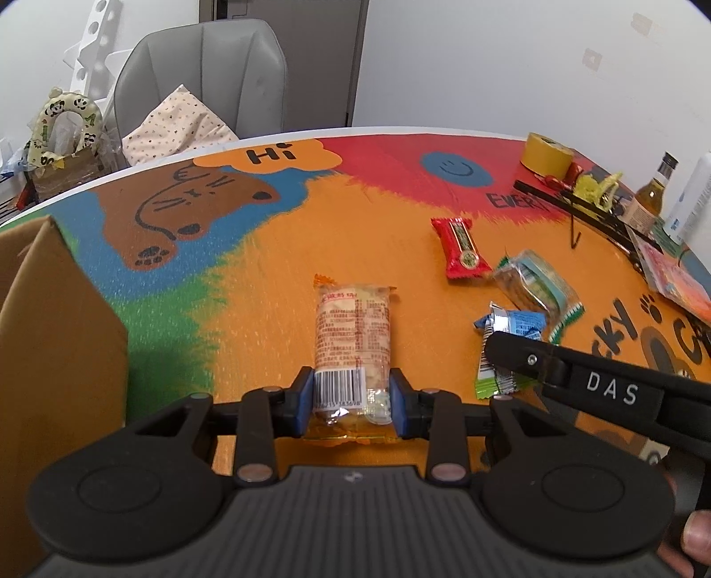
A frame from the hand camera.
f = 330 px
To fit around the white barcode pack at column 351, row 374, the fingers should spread 34 millimeters.
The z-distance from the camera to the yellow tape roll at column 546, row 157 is 387 millimeters.
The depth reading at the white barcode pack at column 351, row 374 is 145 millimeters.
